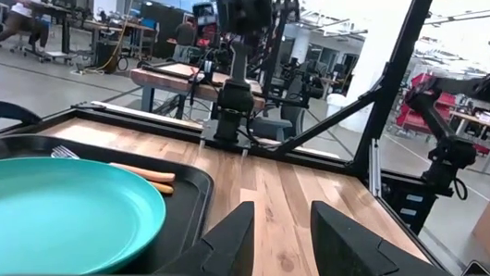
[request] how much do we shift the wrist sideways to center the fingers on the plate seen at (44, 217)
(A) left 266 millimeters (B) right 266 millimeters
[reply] (A)
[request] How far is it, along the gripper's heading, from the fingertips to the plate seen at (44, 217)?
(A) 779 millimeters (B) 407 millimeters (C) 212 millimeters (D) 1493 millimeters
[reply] (C)
